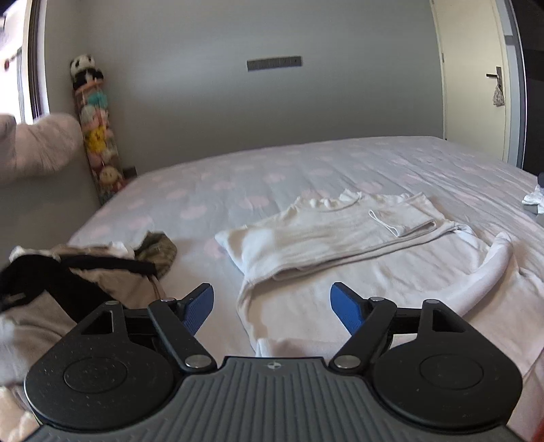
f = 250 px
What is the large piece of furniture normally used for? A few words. Sleeping and resting
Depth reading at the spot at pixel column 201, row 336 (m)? Depth: 0.28 m.
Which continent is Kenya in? Kenya is in Africa.
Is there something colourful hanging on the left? Yes, a colourful decoration hangs on the left.
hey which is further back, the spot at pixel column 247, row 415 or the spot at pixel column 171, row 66 It's the spot at pixel column 171, row 66.
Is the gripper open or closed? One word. Open
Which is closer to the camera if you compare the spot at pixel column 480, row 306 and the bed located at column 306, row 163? The spot at pixel column 480, row 306 sits closer.
